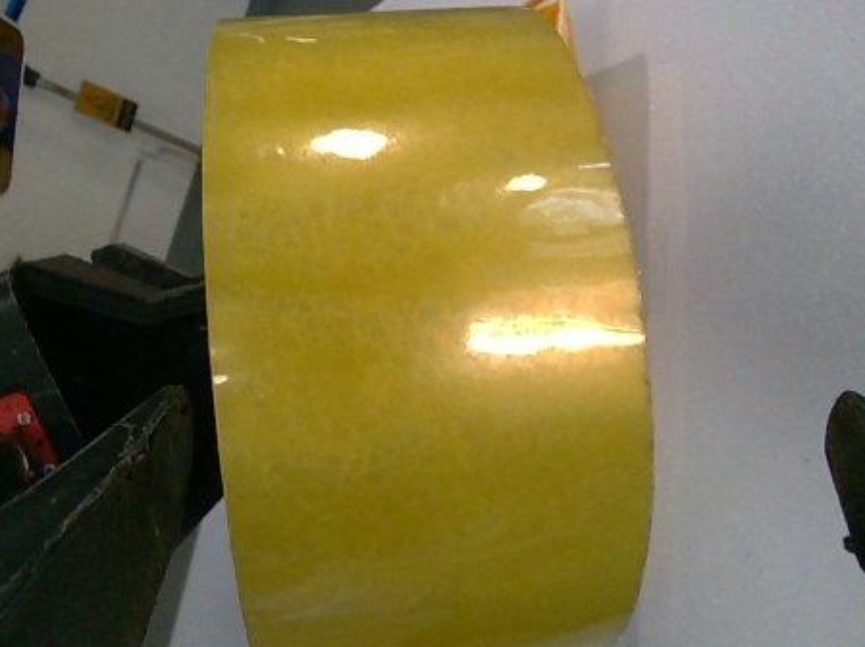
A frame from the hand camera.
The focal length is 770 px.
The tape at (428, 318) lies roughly 2.2 cm from the fingertips.
